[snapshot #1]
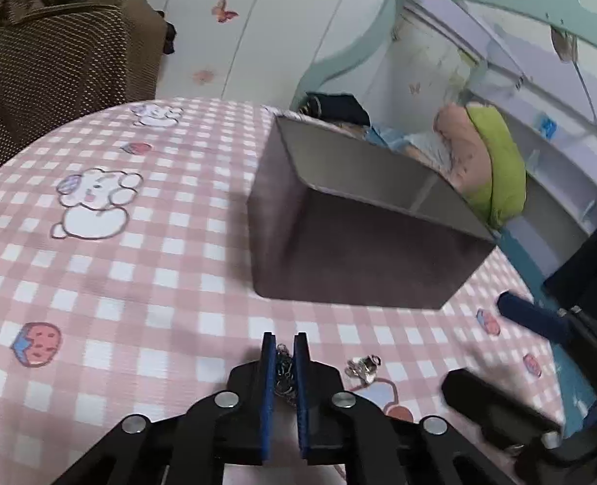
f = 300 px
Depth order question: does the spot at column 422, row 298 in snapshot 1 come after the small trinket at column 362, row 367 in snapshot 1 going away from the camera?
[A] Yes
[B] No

A

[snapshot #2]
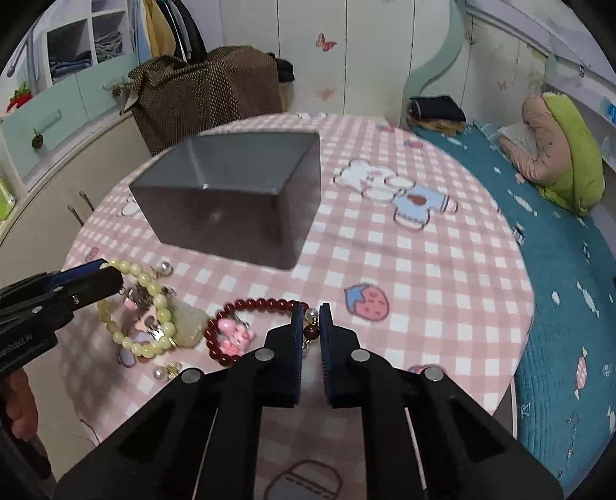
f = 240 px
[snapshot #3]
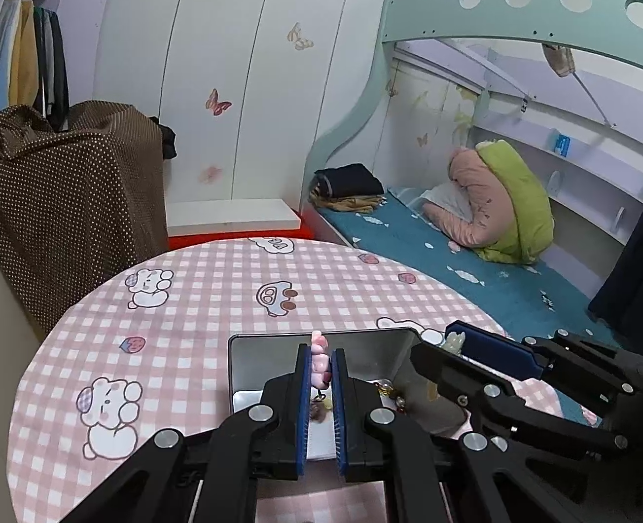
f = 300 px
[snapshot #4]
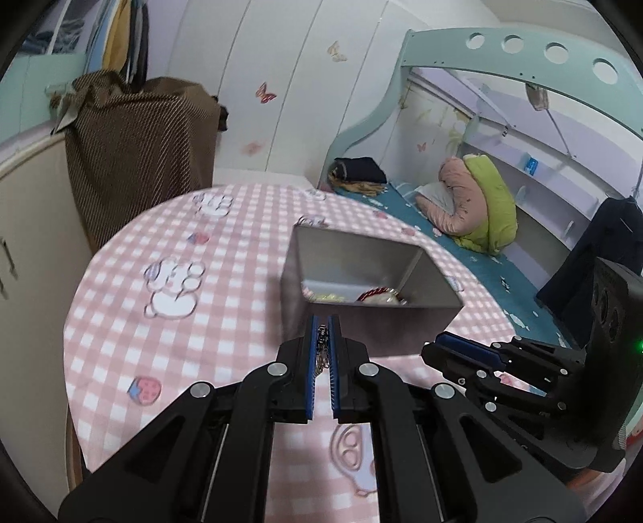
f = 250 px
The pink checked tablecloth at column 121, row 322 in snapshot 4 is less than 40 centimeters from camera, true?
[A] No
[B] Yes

B

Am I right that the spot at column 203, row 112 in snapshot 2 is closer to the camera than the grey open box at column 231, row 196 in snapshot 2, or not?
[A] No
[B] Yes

A

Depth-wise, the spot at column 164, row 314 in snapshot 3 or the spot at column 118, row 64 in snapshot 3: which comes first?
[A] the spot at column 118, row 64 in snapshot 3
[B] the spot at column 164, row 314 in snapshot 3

B

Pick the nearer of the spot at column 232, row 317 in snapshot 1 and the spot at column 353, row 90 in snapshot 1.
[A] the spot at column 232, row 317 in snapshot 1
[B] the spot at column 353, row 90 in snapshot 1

A

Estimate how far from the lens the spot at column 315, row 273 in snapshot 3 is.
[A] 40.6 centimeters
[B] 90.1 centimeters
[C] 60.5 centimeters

A

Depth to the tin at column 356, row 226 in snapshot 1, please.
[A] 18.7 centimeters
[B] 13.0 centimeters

B

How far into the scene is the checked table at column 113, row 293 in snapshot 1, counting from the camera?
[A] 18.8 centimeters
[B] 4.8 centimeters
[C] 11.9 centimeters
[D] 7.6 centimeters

C

